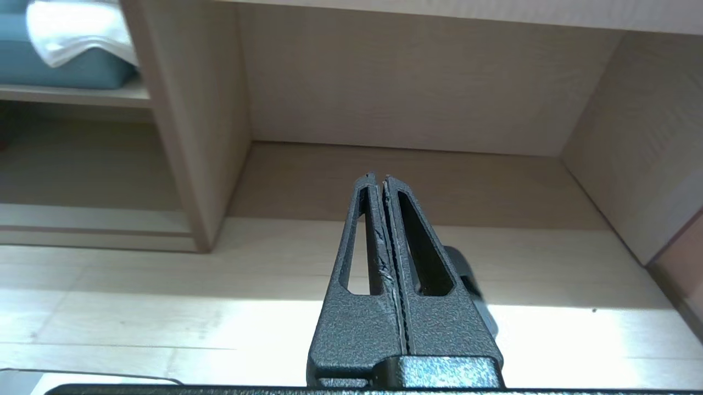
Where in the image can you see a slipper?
(467, 274)

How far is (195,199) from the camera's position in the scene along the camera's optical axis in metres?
0.803

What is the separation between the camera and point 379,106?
1216mm

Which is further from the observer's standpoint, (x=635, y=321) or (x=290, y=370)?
(x=635, y=321)

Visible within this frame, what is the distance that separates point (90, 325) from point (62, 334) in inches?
1.99

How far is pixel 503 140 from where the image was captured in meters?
1.300

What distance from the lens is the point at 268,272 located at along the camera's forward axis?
89.0cm

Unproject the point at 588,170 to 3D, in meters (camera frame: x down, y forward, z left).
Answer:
(-0.093, 1.186, -0.787)

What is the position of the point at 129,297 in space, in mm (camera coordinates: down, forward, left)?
(229, 813, 516)

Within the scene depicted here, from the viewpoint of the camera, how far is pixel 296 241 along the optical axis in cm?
96.8

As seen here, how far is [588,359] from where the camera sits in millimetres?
771

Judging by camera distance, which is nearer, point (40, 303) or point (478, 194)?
point (40, 303)

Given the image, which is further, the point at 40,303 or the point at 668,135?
the point at 668,135

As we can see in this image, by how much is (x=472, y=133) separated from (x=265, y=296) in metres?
0.906

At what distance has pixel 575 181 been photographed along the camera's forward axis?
48.82 inches

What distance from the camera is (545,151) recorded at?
52.41 inches

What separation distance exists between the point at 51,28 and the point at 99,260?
0.540 meters

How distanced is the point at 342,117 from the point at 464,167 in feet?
1.526
